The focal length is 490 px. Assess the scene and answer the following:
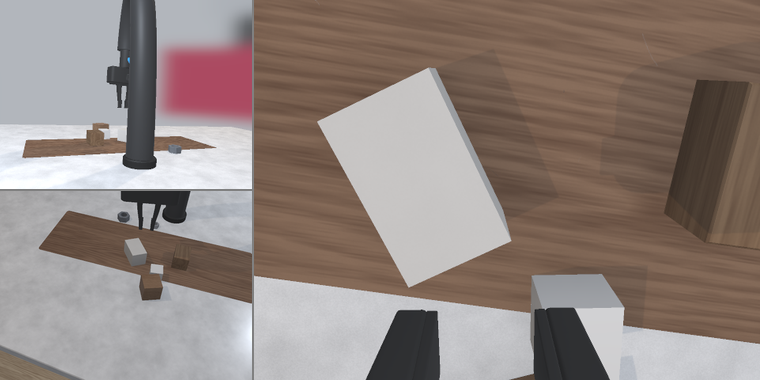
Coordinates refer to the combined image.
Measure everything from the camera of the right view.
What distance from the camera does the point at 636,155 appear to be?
23.9 centimetres

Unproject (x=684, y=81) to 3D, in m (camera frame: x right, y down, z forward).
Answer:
(0.083, -0.051, 0.233)

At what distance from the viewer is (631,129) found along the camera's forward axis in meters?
0.236

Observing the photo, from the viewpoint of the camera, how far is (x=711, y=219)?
20.3 centimetres

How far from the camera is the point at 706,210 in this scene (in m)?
0.207

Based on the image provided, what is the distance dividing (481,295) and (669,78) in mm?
140

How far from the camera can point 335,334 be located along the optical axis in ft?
0.816

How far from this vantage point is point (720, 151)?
0.203 meters

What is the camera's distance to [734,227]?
0.203m

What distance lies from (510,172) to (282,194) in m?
0.110

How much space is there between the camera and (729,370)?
0.896ft

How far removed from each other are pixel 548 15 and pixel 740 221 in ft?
0.394

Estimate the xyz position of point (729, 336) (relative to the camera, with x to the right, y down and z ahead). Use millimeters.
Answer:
(120, 79, 268)

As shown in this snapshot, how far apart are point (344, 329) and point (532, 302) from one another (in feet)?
0.321

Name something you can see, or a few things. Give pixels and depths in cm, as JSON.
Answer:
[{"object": "block", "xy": [418, 177], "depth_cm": 18.7}]
